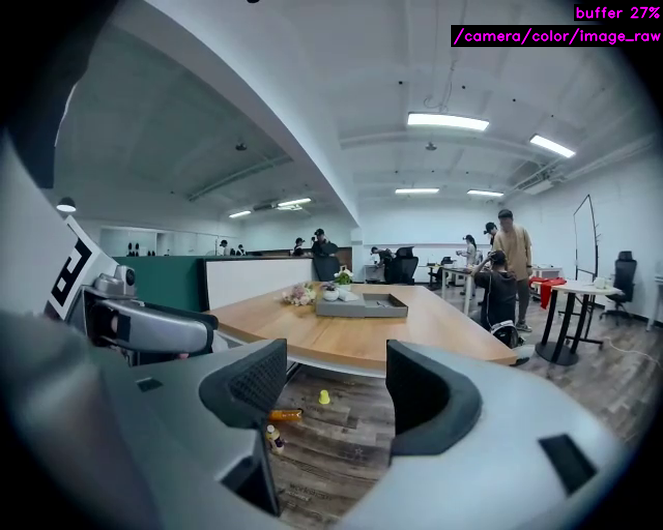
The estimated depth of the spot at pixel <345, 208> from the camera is 3.488 m.
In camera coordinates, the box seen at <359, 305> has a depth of 0.547 m.
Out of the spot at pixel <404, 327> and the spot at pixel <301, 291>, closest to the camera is the spot at pixel <404, 327>.
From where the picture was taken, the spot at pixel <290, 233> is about 5.936 m away.
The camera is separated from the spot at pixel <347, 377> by 1.111 m.
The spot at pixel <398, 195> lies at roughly 4.943 m from the camera.
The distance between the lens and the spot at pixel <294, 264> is 1.212 m.
